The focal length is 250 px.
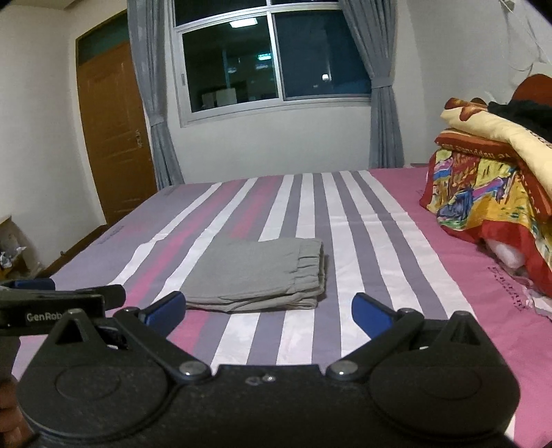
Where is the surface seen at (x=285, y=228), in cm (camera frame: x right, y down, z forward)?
(4.8, -2.9, 81.5)

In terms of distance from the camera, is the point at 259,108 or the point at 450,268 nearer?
the point at 450,268

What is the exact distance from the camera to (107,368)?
0.164 feet

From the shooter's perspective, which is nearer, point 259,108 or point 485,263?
point 485,263

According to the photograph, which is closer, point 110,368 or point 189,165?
point 110,368

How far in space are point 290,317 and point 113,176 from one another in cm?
265.0

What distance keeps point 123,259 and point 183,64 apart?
196.6 centimetres

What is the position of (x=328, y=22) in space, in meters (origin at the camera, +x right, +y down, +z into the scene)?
(0.486, -1.785, 1.573)

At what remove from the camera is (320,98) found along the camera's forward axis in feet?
6.16

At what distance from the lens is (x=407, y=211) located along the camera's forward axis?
80.6 centimetres

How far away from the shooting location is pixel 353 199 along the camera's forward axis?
0.97 metres

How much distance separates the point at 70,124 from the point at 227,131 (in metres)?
1.85

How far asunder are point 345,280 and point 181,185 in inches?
51.54

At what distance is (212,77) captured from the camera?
1930 mm

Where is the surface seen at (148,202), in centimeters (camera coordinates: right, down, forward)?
(-66.2, -19.3, 130.4)

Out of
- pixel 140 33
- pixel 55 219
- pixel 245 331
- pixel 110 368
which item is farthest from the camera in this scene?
pixel 55 219

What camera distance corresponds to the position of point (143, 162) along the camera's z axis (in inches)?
88.12

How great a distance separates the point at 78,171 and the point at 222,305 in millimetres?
2807

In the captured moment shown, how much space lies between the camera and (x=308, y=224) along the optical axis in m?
0.82

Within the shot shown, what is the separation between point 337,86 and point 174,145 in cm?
151.4

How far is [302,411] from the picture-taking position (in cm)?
4.5

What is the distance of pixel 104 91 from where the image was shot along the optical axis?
76.46 inches

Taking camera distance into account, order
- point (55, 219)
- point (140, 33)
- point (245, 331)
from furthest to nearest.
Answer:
point (55, 219)
point (140, 33)
point (245, 331)
